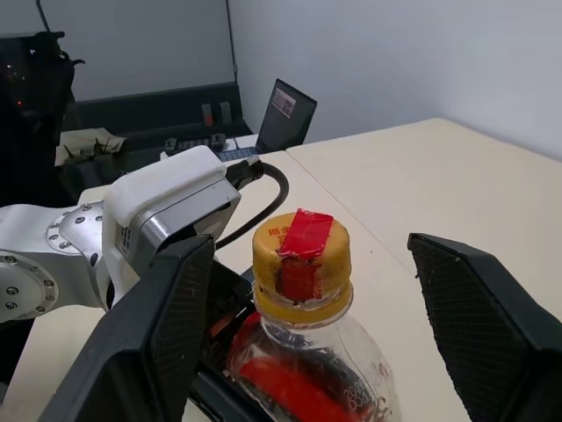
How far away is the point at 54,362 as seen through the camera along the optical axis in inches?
12.71

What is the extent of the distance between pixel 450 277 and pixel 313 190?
1.651 feet

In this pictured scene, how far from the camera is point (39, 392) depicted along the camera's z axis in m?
0.30

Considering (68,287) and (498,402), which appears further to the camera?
(68,287)

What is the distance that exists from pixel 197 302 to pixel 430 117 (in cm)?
94.1

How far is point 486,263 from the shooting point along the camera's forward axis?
0.07 m

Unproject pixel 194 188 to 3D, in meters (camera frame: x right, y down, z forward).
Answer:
(-0.030, -0.008, 0.129)

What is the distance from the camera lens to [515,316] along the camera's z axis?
0.207 feet

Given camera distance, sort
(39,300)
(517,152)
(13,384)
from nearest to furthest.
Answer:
(39,300)
(13,384)
(517,152)

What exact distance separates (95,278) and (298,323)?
15.5 centimetres

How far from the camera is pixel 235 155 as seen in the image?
101.5 centimetres

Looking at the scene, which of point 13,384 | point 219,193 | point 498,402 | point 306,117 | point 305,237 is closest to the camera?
point 498,402

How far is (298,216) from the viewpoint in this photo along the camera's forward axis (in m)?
0.10

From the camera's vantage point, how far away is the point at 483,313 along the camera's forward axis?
69 mm

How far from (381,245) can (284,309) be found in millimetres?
368

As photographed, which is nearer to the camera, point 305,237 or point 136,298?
point 136,298

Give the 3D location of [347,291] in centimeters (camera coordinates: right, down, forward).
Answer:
(2.0, 2.3, 10.0)

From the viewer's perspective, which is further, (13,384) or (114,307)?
(13,384)

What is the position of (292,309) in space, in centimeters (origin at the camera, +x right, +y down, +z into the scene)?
(0.5, 2.8, 9.6)

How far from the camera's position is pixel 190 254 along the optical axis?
82 mm

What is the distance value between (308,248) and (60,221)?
0.20 meters

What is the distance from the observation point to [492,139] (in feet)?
2.33
